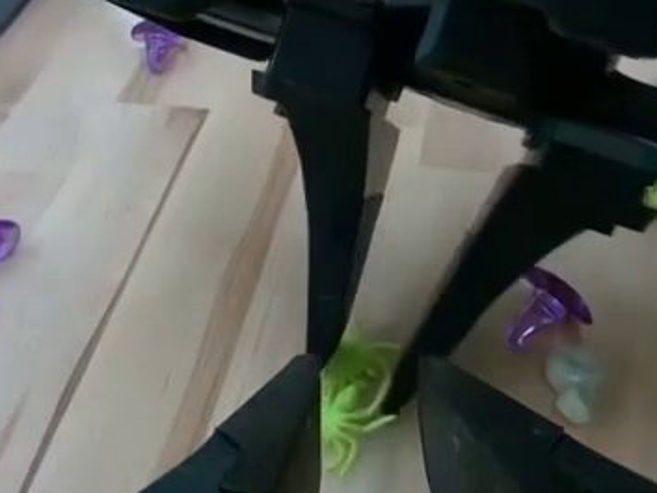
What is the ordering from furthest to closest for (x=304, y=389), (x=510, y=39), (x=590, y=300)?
(x=590, y=300), (x=510, y=39), (x=304, y=389)

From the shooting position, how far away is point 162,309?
0.621 feet

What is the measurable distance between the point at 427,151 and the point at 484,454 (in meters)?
0.163

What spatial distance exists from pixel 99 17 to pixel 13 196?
0.379 ft

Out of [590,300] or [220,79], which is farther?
[220,79]

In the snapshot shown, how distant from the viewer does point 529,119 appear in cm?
13.4

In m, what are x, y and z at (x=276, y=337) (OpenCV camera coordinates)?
(-0.016, 0.028, 0.181)

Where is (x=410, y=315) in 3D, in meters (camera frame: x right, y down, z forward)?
(0.025, 0.021, 0.182)

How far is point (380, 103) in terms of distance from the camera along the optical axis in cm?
14.5

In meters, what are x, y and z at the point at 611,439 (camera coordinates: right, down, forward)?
(0.073, 0.050, 0.155)

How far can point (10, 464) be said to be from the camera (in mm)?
162

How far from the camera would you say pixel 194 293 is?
0.632 ft

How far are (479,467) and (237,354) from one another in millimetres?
113

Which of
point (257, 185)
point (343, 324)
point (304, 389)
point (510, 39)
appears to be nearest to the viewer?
point (304, 389)

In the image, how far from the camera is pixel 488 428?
75mm

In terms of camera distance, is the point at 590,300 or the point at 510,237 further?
the point at 590,300

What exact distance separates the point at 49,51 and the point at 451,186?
0.200 meters

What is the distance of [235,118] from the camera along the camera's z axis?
0.243m

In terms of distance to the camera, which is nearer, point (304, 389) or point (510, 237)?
point (304, 389)

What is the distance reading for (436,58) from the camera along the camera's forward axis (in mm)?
123

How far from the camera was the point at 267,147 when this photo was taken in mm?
231

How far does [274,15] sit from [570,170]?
0.079 meters

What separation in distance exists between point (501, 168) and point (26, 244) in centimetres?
17.0
